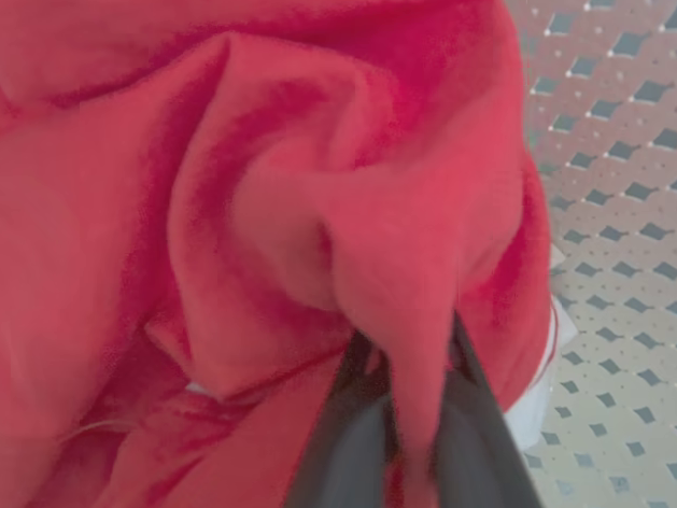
Of the spot at pixel (608, 166) and the spot at pixel (635, 378), which has the smaller depth?
(A) the spot at pixel (608, 166) (B) the spot at pixel (635, 378)
(A)

For my depth test, please say which of the spot at pixel (637, 262) and the spot at pixel (567, 249) is the farther object.
(A) the spot at pixel (567, 249) (B) the spot at pixel (637, 262)
(A)

What's the z-distance of the spot at pixel (638, 142) from the camera?
(A) 117 millimetres (B) 181 millimetres
(A)

how far is it the spot at pixel (638, 142) to the spot at pixel (577, 156)
19 millimetres

Tell me the distance between the camera and the spot at pixel (577, 156).
(A) 380 millimetres (B) 135 millimetres (C) 226 millimetres (D) 80 millimetres
(B)

Say the depth of the spot at pixel (648, 147).
(A) 68 millimetres (B) 41 millimetres (C) 115 millimetres (D) 24 millimetres
(C)

